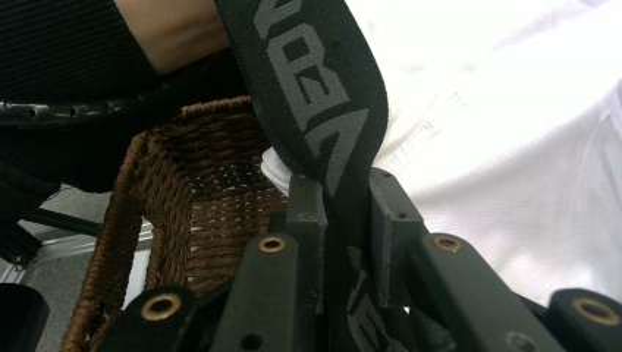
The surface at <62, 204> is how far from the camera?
Roughly 1241mm.
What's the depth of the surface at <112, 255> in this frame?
Roughly 190mm.
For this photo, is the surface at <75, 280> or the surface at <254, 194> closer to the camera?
The surface at <254, 194>.
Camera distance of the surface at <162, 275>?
Roughly 244mm.
